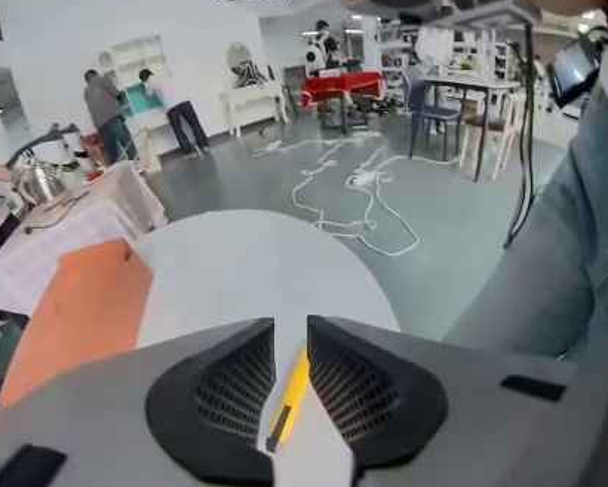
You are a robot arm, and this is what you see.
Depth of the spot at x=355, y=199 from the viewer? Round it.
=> 1.5 m
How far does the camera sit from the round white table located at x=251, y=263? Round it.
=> 0.3 m
